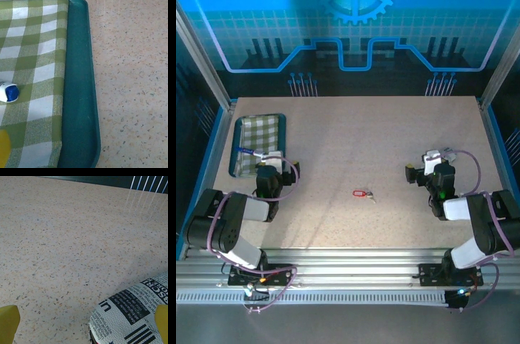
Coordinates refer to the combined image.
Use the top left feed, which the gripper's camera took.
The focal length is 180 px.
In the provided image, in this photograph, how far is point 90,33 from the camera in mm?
257

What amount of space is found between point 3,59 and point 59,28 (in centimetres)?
8.8

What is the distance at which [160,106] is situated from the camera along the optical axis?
185mm

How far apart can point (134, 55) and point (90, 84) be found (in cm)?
7.9

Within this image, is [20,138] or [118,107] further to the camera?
[118,107]

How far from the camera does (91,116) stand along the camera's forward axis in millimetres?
178

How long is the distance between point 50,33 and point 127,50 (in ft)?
0.372

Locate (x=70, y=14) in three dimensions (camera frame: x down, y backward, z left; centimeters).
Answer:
(-11.8, -29.9, 2.2)

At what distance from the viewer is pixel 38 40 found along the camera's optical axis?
25.5 cm

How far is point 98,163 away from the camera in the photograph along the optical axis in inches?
6.09

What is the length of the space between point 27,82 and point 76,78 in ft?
0.180

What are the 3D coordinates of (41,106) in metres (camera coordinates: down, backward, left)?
(0.022, -0.182, 0.042)

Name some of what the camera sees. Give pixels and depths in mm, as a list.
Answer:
- tray (80, 103): 187 mm

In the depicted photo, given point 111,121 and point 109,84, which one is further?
point 109,84

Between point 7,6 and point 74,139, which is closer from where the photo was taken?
point 74,139

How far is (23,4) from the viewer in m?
0.310

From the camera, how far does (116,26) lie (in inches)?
11.03

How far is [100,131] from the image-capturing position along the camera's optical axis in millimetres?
173
